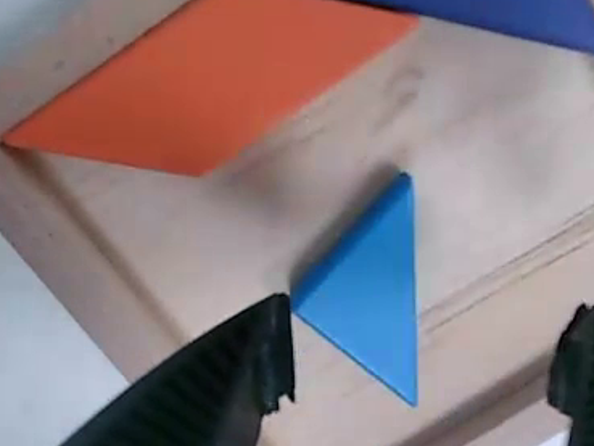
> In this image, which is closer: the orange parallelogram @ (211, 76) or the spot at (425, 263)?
the orange parallelogram @ (211, 76)
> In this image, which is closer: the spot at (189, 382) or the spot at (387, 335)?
the spot at (189, 382)
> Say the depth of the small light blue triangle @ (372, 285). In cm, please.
~15 cm
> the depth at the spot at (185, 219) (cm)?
~15 cm
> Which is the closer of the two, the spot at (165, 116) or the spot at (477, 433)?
the spot at (165, 116)
